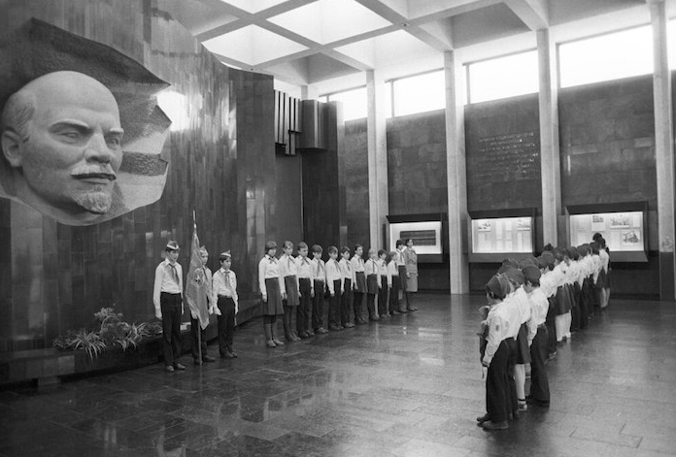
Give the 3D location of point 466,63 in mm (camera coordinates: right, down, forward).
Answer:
(4390, -5633, 18392)

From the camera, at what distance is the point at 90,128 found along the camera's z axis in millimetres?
7823

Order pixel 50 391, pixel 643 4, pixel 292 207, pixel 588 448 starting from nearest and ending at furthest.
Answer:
1. pixel 588 448
2. pixel 50 391
3. pixel 643 4
4. pixel 292 207

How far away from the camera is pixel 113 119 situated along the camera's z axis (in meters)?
8.16

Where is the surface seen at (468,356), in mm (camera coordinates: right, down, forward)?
(1937, 1902, 7992)

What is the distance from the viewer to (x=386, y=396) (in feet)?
19.8

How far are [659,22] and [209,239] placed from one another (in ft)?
41.6

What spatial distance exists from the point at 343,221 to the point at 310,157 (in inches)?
98.8

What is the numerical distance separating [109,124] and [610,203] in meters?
12.9

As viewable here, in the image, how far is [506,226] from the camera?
16.7 meters

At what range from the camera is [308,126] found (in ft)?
57.1

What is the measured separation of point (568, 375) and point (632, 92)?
11.5 meters

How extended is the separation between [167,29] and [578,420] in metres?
8.73

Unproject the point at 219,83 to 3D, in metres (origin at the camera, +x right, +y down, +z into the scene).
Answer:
(-2.67, -3.27, 12.17)

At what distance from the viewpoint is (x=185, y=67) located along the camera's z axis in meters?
10.2

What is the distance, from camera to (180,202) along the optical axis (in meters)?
9.91

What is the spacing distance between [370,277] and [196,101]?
5256mm

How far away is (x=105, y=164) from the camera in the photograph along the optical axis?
26.2ft

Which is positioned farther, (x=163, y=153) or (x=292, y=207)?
(x=292, y=207)

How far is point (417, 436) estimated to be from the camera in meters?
4.73

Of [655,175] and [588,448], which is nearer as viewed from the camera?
[588,448]

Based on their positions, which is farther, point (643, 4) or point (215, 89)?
point (643, 4)

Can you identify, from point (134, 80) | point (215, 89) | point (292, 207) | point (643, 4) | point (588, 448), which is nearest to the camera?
point (588, 448)
